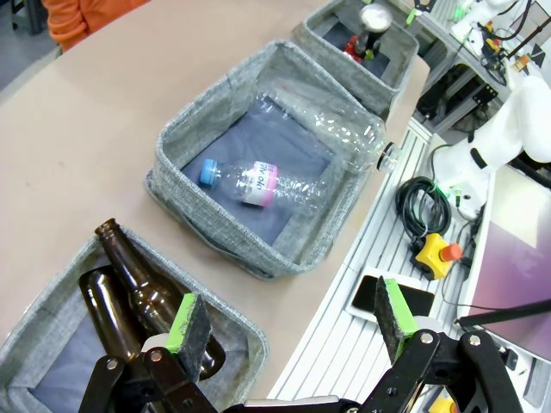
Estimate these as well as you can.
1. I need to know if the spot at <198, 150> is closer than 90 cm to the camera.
Yes
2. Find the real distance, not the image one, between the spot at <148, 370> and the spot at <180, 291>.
23.6 cm
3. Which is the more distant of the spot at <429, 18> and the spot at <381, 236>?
The spot at <429, 18>
